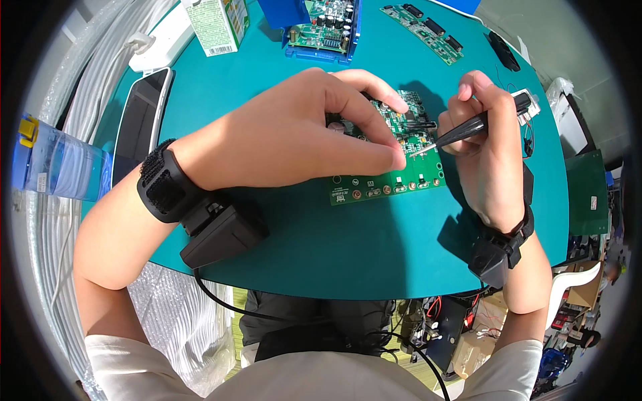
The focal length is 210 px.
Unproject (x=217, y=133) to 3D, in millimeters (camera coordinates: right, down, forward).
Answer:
(-55, -33, 91)

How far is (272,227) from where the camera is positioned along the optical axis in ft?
0.523

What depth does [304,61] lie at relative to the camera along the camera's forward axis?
18.6 cm

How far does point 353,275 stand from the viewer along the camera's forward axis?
0.166 metres

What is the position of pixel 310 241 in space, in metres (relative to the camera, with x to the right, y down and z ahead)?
(-0.013, 0.034, 0.164)

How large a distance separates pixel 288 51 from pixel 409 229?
0.219 m

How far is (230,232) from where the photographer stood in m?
0.115

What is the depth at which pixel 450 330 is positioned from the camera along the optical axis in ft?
2.170

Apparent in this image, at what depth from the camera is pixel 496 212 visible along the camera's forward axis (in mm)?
128

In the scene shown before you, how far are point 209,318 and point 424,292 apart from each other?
2.587 ft

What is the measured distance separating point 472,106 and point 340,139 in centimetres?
11.1

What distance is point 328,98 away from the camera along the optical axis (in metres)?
0.110

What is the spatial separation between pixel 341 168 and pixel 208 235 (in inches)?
3.62

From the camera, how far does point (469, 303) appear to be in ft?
1.995

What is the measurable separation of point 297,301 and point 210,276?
0.325 m

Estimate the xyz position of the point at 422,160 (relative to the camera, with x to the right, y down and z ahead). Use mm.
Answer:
(86, -34, 166)

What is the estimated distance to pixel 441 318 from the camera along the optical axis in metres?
0.753
